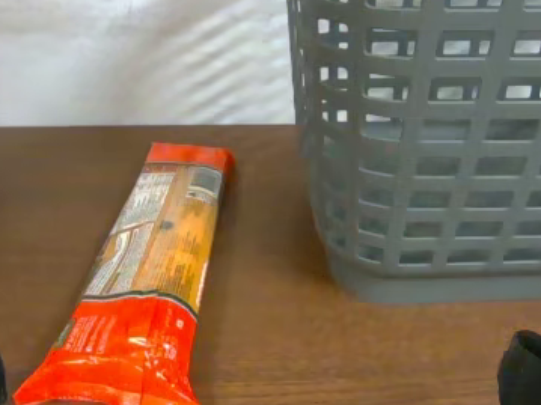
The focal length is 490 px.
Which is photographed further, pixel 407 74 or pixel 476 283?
pixel 476 283

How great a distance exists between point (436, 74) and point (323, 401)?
18.8cm

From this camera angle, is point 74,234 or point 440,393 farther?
point 74,234

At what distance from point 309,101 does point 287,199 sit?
19.4 centimetres

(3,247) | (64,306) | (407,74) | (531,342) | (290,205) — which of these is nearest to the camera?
(531,342)

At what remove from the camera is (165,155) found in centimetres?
46.7

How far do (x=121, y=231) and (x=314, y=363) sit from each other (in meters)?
0.17

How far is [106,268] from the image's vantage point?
13.02 inches

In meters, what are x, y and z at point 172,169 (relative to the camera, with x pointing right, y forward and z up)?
(-0.089, 0.441, 0.030)

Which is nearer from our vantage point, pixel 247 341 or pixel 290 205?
pixel 247 341

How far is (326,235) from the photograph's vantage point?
0.34 metres

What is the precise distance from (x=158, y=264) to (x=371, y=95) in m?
0.18

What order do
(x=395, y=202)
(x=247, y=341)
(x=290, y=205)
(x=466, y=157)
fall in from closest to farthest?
(x=466, y=157), (x=395, y=202), (x=247, y=341), (x=290, y=205)

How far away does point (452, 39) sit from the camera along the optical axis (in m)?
0.23

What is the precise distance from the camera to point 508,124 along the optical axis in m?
0.26

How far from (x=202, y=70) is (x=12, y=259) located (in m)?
0.31

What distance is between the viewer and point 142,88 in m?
0.60

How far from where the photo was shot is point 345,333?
1.072ft

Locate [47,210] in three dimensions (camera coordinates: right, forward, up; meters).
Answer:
(-0.207, 0.450, -0.007)

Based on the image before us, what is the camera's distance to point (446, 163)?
26.8 cm

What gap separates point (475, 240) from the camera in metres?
0.30

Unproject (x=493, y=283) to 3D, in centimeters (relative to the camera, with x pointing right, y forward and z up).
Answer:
(15.3, 33.8, -5.6)

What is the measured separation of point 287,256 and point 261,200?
87 mm
